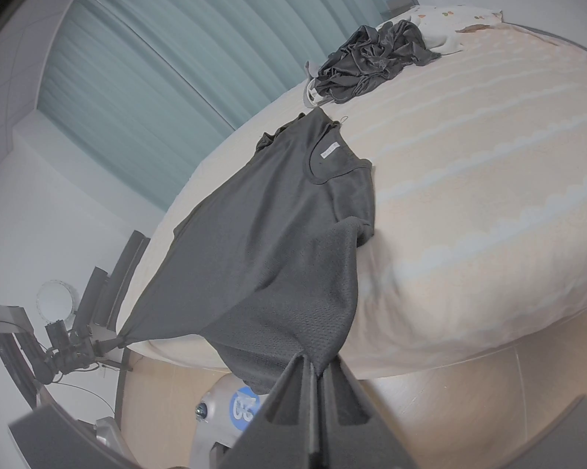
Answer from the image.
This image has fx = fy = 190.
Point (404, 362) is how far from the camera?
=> Roughly 15.2 centimetres from the viewpoint.
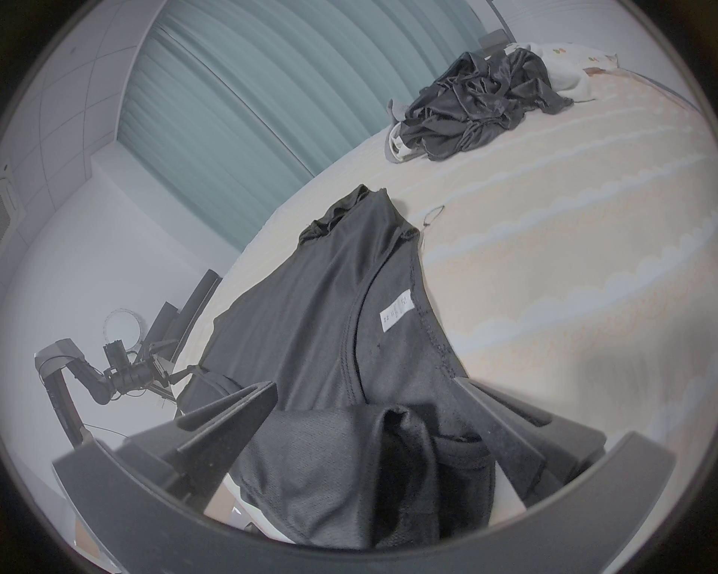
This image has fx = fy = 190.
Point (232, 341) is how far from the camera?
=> Roughly 31.7 centimetres from the viewpoint.
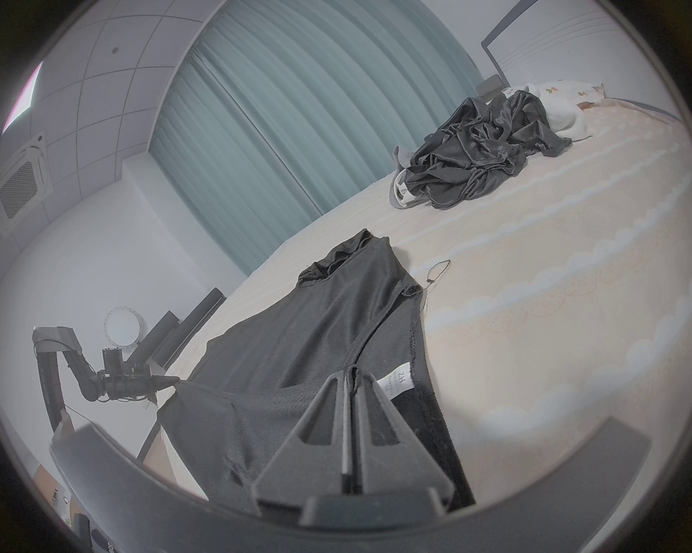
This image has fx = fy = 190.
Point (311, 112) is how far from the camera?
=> Roughly 118.6 centimetres from the viewpoint.
